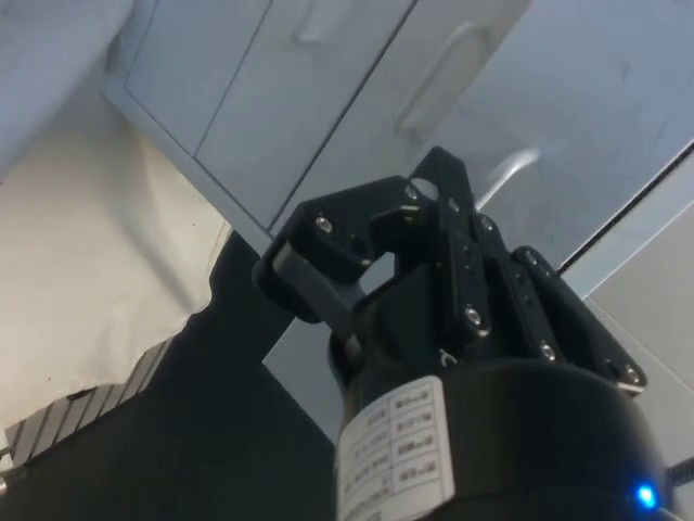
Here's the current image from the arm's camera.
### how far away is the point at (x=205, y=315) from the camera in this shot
roughly 43.2 inches

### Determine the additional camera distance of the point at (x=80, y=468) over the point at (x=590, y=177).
roughly 27.8 inches

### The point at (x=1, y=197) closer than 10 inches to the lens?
no

